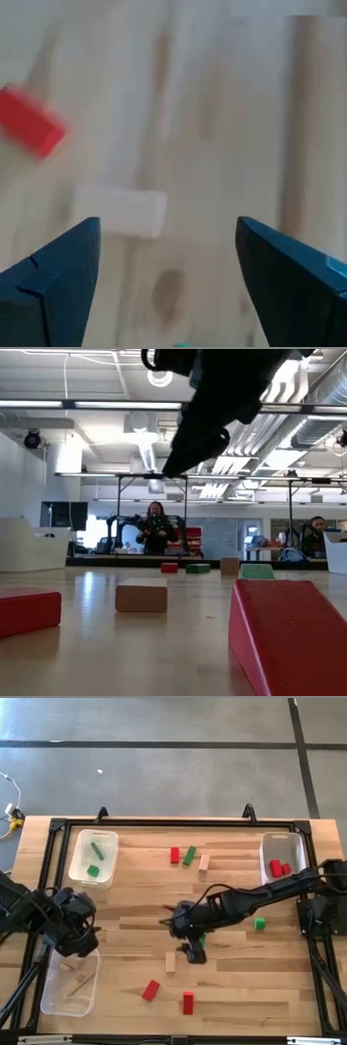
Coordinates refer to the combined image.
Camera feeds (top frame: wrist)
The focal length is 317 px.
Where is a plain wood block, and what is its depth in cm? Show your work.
Position in the image: (119, 211)
Opposite edges: (73, 205), (165, 217)
Apparent size = √((165 - 73)² + (217 - 205)²) = 93 px
True size ≈ 6.2 cm
Distance from the camera = focal length · true size / apparent size = 317 · 6.2 / 93 = 21.1 cm
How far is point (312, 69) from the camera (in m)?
0.23
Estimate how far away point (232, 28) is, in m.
0.25
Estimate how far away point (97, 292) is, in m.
0.21
